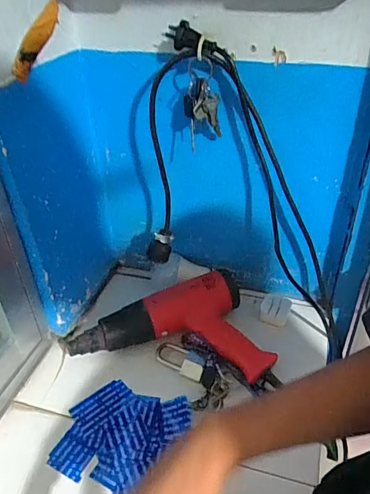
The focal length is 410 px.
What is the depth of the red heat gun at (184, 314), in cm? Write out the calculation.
Endpoints: (70, 339), (269, 370)
Physical size ~ 31.4 cm
Size in pixels = sqrt((269 - 70)**2 + (370 - 339)**2) = 201 px
Distance from the camera = focal length * physical size / size in pixels = 410 * 31.4 / 201 = 64.0 cm
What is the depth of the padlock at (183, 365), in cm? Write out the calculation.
Endpoints: (156, 350), (203, 371)
Physical size ~ 7.6 cm
Size in pixels = sqrt((203 - 156)**2 + (371 - 350)**2) = 51 px
Distance from the camera = focal length * physical size / size in pixels = 410 * 7.6 / 51 = 61.1 cm
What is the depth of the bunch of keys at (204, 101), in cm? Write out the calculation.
Endpoints: (191, 61), (194, 152)
Physical size ~ 12.3 cm
Size in pixels = sqrt((194 - 191)**2 + (152 - 61)**2) = 91 px
Distance from the camera = focal length * physical size / size in pixels = 410 * 12.3 / 91 = 55.4 cm
